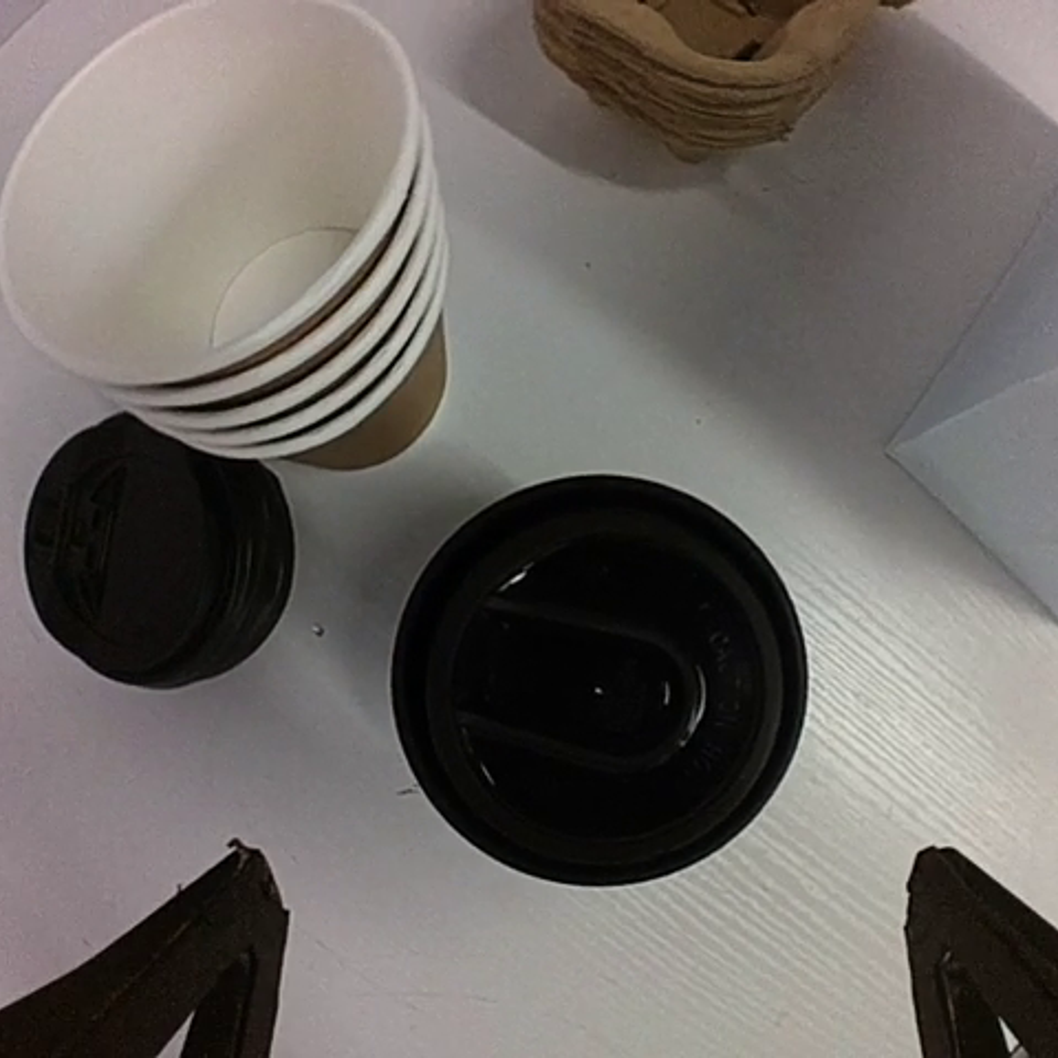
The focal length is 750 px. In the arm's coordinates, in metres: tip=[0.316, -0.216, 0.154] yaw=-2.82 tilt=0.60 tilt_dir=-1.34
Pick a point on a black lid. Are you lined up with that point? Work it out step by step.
Black lid: at (600, 682)
Spot straight below the gripper: (583, 820)
Gap right in the image: about 0.003 m
Gap up in the image: about 0.028 m
Image right, in the arm's axes = (cos(yaw), sin(yaw)) = (cos(-2.82), sin(-2.82)) = (-0.949, -0.316)
Image up, in the arm's axes = (-sin(yaw), cos(yaw)) = (0.316, -0.949)
Move = gap right * image right + gap up * image up = 0.003 * (-0.949, -0.316) + 0.028 * (0.316, -0.949) = (0.006, -0.028) m
Target = tip + move = (0.316, -0.216) + (0.006, -0.028) = (0.322, -0.244) m
Length of the move = sqrt(0.006^2 + (-0.028)^2) = 0.029 m
Lined up (within 0.02 m)? 0.029 >= 0.02, so no
